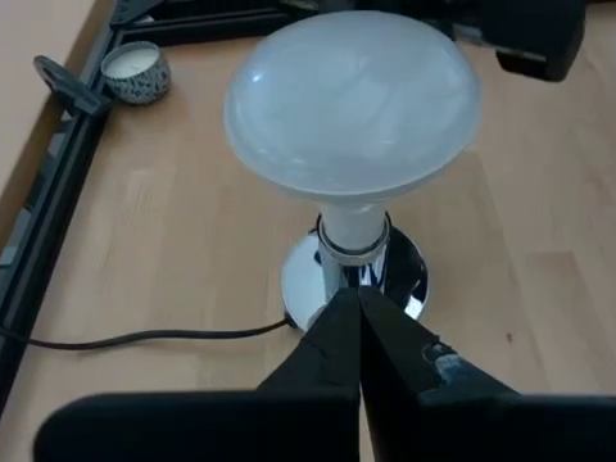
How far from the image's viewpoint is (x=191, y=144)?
376 mm

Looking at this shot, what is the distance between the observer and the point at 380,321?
0.273 ft

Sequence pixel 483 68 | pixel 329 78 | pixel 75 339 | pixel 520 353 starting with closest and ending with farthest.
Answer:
1. pixel 329 78
2. pixel 520 353
3. pixel 75 339
4. pixel 483 68

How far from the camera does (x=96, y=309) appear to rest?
29.7 centimetres

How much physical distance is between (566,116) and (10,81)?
0.55 meters

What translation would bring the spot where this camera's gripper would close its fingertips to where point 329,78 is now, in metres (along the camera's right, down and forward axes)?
(-0.006, -0.074, 0.039)

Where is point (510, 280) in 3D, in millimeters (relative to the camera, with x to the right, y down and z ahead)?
(137, 33, 276)

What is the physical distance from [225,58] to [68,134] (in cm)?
17.1

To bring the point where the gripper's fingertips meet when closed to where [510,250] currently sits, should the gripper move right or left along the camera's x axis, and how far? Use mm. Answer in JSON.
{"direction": "right", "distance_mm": 129}

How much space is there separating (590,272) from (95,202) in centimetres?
38.0

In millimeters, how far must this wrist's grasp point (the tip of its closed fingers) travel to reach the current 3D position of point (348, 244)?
87

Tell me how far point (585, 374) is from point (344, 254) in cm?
17.0

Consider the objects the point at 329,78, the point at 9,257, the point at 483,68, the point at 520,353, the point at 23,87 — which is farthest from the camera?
the point at 23,87

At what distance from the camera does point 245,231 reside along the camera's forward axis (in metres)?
0.32

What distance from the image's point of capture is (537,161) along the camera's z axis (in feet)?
1.07

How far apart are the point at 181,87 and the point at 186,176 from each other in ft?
0.39

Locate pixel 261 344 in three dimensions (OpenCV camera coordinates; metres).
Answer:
(-0.030, 0.074, 0.271)

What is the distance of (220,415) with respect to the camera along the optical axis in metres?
0.04

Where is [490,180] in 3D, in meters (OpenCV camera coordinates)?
(0.144, -0.040, 0.322)

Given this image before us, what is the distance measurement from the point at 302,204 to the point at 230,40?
24.1cm

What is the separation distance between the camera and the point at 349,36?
0.16m

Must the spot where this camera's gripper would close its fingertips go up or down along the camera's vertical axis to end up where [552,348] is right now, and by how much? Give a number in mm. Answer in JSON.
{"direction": "down", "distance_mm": 53}

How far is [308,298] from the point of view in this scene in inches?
10.66

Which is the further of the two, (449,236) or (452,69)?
(449,236)

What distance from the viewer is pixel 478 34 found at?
18.1 cm

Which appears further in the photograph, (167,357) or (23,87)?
(23,87)

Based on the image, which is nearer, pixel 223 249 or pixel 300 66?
pixel 300 66
